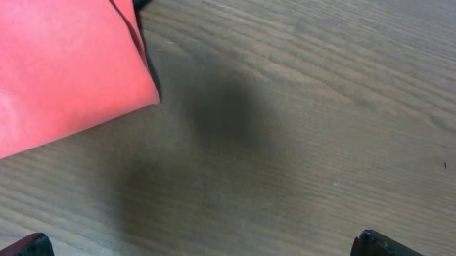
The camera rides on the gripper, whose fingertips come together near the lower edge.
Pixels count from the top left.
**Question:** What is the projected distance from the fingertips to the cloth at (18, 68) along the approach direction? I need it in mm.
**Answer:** 141 mm

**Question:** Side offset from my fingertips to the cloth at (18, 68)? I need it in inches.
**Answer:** 4.9 in to the left

